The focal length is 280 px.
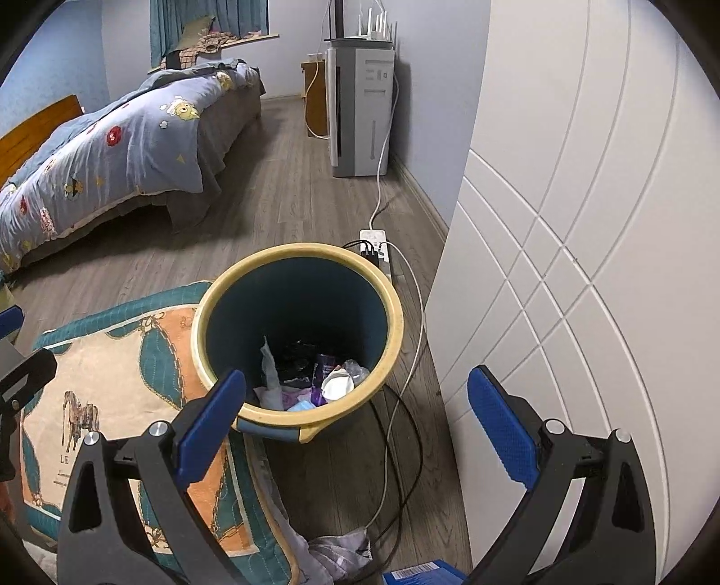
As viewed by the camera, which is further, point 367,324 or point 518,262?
point 367,324

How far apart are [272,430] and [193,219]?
36.59 inches

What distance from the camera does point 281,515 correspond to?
0.257m

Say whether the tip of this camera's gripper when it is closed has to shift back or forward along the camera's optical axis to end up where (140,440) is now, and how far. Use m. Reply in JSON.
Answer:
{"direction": "back", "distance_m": 0.075}

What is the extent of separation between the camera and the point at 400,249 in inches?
31.60

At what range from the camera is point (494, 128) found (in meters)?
0.255

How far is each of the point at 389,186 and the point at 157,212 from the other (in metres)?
1.039

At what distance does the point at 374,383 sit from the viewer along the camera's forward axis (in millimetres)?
263

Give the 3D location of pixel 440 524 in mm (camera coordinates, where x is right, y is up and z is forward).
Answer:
(147, -403, 346)

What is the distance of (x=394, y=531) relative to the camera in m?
0.342

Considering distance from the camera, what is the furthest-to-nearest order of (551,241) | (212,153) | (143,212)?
(143,212), (212,153), (551,241)

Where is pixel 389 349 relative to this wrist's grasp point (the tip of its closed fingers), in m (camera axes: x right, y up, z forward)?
(0.033, -0.021, 0.160)

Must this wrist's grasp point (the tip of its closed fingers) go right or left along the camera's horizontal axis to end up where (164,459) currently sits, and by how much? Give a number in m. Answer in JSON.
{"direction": "left", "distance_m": 0.053}

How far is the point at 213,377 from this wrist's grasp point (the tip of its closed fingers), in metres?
0.214

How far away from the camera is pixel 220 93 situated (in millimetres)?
891

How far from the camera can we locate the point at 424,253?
795mm

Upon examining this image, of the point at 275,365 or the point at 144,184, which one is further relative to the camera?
the point at 144,184

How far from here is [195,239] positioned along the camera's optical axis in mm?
837

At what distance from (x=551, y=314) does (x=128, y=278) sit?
1094mm

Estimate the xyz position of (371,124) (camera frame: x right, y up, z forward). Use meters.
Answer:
(0.060, 0.667, 0.937)

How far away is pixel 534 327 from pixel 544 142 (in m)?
0.183

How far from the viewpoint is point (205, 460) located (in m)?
0.066

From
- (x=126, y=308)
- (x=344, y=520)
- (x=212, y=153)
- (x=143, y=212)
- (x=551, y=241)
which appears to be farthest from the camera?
(x=143, y=212)

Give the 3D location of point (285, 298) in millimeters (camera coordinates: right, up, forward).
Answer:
(-114, -6, 431)

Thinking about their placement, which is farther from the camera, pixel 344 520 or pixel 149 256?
pixel 149 256

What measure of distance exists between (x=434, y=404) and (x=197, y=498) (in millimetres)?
448

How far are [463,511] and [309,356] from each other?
407 millimetres
